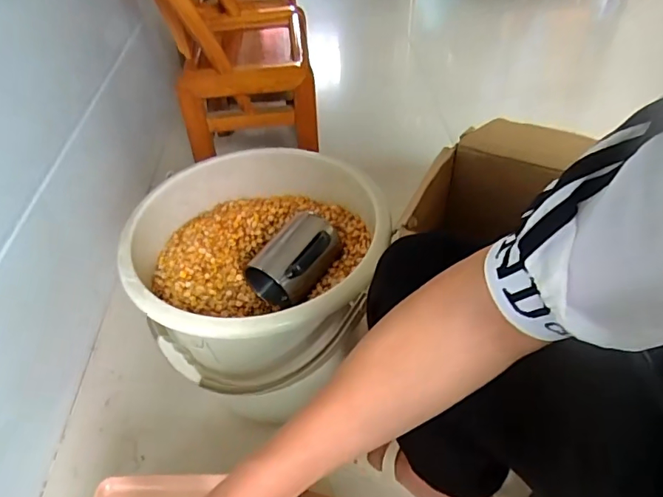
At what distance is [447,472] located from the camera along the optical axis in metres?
0.476

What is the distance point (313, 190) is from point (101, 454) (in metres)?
0.520

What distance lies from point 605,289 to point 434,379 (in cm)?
11.5

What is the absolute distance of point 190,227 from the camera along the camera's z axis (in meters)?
0.704

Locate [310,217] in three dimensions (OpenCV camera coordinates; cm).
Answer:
(-2.9, -4.1, 65.1)

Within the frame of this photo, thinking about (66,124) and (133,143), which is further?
(133,143)

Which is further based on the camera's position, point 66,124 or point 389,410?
point 66,124

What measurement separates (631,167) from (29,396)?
0.792 metres

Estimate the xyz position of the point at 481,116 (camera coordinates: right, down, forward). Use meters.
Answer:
(0.674, -0.601, 2.321)

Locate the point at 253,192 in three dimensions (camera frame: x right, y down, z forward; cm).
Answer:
(-12.6, -8.8, 77.0)

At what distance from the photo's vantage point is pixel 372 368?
0.324 metres

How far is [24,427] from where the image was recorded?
2.246 feet

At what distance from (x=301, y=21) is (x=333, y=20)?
1.080 metres

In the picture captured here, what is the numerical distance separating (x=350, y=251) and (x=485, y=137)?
0.846 ft

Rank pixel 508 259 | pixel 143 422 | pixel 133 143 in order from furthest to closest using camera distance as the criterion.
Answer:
1. pixel 133 143
2. pixel 143 422
3. pixel 508 259

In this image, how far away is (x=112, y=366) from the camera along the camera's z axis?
2.772ft

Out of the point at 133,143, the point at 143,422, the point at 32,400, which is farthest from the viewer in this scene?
the point at 133,143

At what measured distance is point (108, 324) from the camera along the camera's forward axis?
2.980 feet

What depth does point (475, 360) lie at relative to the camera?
1.058 feet

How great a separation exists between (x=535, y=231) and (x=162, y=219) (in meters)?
0.597

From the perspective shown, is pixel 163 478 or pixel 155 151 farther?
pixel 155 151

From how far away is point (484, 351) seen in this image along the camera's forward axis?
12.64 inches

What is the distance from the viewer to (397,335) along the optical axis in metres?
0.323
